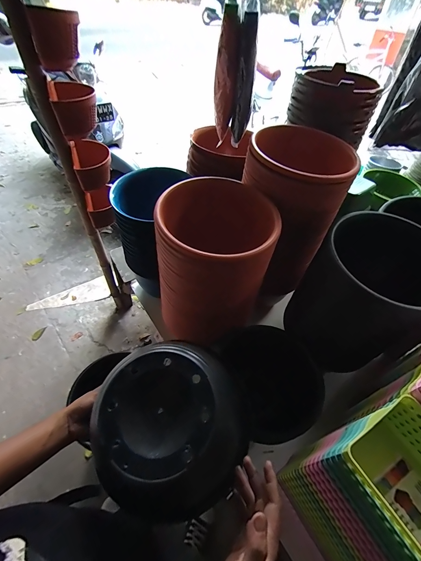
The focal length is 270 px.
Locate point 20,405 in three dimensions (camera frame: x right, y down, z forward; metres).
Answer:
(-0.897, 0.583, 1.290)

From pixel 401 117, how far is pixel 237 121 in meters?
0.440

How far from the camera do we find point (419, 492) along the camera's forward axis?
456mm

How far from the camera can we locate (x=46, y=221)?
2024mm

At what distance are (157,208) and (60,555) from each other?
0.562 m

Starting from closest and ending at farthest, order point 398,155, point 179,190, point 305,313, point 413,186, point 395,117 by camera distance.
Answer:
point 395,117 → point 179,190 → point 305,313 → point 413,186 → point 398,155

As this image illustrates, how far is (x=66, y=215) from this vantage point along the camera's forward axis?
2.049 m

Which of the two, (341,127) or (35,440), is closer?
(35,440)

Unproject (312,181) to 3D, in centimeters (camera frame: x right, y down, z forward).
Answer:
(24.9, -24.5, 63.6)

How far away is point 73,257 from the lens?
5.959ft

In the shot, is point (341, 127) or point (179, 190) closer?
point (179, 190)

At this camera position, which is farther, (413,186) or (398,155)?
(398,155)

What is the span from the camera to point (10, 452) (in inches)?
17.15

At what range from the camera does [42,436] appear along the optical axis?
46.8 cm

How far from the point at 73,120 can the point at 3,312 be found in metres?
1.268

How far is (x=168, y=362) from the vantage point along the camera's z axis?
0.397 metres

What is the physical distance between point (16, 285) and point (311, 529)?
181.8 cm

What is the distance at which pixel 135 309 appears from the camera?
1618mm

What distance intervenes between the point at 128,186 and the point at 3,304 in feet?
4.046

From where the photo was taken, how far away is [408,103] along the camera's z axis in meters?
0.320

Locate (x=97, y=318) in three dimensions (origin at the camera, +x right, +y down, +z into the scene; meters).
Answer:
(-0.664, 0.215, 1.574)

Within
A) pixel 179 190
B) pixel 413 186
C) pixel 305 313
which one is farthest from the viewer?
pixel 413 186

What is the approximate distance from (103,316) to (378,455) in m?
1.438
